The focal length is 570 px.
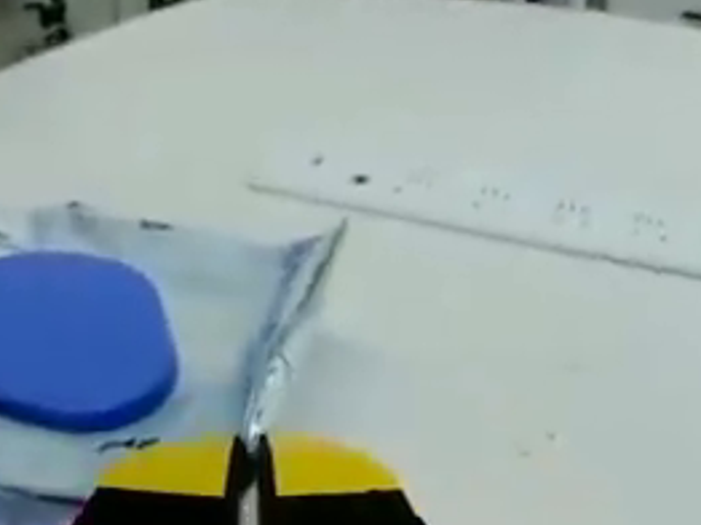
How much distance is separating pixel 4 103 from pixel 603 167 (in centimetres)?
50.4

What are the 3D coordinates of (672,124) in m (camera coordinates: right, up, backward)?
(0.244, 0.090, -0.363)

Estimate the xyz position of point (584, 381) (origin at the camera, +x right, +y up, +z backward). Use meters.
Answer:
(0.083, -0.043, -0.185)

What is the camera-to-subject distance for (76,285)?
0.183 m

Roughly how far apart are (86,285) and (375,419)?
0.108 metres

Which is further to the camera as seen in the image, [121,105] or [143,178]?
[121,105]

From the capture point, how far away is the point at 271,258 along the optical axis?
195 millimetres

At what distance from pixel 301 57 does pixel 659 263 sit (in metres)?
0.382

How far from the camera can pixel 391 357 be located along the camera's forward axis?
199 millimetres

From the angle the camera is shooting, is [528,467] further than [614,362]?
No

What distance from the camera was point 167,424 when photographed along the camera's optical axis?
14.6 cm

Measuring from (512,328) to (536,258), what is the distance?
0.156ft

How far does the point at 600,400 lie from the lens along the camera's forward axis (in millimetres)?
178

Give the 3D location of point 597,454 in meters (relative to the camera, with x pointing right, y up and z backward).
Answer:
(0.080, -0.061, -0.160)

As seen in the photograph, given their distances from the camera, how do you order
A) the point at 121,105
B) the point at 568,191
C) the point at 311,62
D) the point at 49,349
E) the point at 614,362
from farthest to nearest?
the point at 311,62, the point at 121,105, the point at 568,191, the point at 614,362, the point at 49,349

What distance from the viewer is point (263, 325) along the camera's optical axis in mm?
172

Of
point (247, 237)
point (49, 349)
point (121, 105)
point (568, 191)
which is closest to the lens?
point (49, 349)

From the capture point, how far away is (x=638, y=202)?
0.278m

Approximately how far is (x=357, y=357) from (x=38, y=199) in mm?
216

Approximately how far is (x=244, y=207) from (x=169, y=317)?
114 mm

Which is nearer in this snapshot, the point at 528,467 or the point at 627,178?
the point at 528,467

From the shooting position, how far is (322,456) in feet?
0.331

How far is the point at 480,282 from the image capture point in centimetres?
23.1
